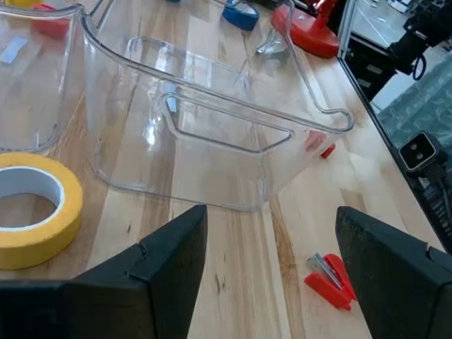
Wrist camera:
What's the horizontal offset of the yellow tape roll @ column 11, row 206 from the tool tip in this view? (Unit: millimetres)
left: 155
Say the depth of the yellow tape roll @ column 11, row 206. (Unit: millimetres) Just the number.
186
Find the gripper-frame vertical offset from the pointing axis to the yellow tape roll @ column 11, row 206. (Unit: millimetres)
down: 28
